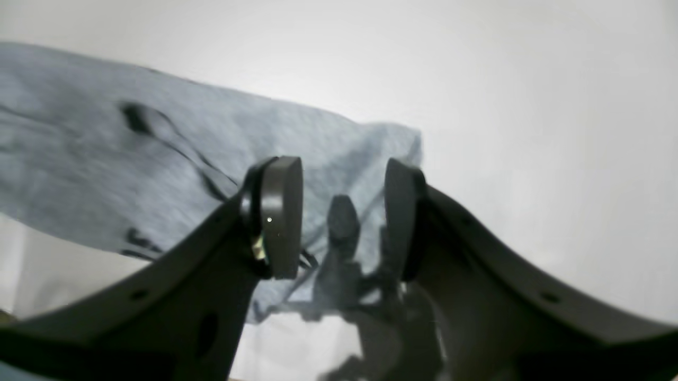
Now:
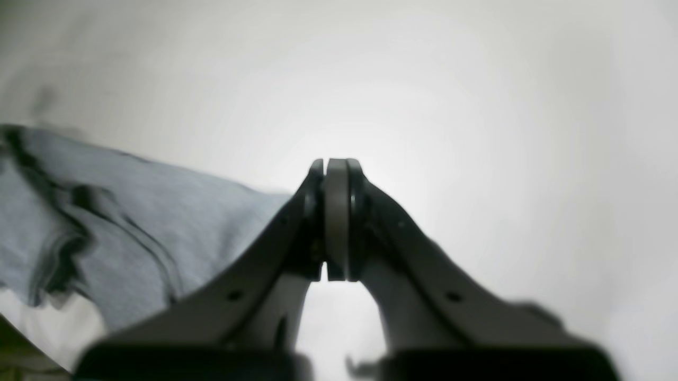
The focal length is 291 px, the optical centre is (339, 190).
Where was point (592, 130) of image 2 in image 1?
[531, 49]
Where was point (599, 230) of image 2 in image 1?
[526, 139]
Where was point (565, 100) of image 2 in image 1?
[514, 17]
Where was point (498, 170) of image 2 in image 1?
[453, 84]
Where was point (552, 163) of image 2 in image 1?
[497, 79]
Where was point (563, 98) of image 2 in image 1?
[512, 15]
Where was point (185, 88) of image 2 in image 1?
out of view
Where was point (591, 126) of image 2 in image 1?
[531, 45]
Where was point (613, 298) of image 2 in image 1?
[529, 192]
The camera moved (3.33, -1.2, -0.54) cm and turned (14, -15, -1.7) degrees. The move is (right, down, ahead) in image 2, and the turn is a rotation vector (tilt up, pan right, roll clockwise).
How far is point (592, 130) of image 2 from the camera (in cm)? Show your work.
In image 1: (531, 49)
Lens distortion: small
Corrected for the turn = (531, 49) rotated by (-14, 15, 1.7) degrees = (643, 114)
Disparity in x = 643 - 592 = 51 px
Pixels from centre = 643 - 339 = 304 px
Depth = (focal length × move right - pixels from centre × move ahead) / disparity = (291 × 3.33 - 304 × (-0.54)) / 51 = (969.03 - (-164.16)) / 51 = 1133.19 / 51 = 22.2 cm
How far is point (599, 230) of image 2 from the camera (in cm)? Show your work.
In image 1: (526, 139)
Lens distortion: small
Corrected for the turn = (526, 139) rotated by (-14, 15, 1.7) degrees = (656, 216)
Disparity in x = 656 - 599 = 57 px
Pixels from centre = 656 - 339 = 317 px
Depth = (focal length × move right - pixels from centre × move ahead) / disparity = (291 × 3.33 - 317 × (-0.54)) / 57 = (969.03 - (-171.18)) / 57 = 1140.21 / 57 = 20.0 cm
